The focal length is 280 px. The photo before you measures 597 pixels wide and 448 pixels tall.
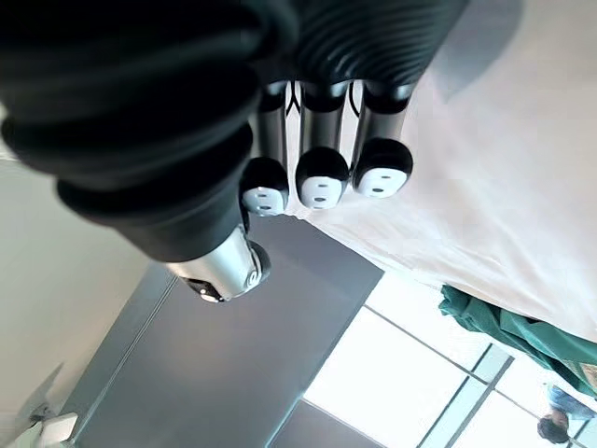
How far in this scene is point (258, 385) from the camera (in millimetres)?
1683

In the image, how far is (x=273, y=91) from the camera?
0.11 meters

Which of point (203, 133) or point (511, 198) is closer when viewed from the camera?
point (203, 133)

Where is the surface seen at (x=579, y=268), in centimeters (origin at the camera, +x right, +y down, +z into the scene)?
(21.7, 2.5, 20.8)

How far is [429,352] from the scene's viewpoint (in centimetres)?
204.6

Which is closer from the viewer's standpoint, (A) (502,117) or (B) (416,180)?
(A) (502,117)

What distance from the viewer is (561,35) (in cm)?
10.2

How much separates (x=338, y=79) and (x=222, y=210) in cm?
4.7

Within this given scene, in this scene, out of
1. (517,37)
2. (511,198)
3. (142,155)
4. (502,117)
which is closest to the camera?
(142,155)

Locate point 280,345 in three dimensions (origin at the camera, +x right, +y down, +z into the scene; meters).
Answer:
(-0.064, 0.661, 1.680)

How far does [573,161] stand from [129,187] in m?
0.20

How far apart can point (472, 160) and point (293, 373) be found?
176.5 cm

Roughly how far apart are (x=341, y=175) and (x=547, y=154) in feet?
0.41

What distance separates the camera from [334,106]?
0.366 feet

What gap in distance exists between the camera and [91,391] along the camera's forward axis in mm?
1462

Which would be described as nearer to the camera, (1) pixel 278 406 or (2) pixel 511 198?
(2) pixel 511 198

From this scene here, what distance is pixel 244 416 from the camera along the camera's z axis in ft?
5.52

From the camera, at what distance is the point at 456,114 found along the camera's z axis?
16.8cm

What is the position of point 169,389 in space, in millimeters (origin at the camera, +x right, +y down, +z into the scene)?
(-696, 885, 1609)

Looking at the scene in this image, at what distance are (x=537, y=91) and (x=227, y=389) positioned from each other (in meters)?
1.88

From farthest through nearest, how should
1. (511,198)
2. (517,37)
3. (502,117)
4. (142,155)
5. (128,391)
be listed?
(128,391) → (511,198) → (502,117) → (517,37) → (142,155)

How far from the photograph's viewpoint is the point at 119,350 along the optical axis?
145.4cm
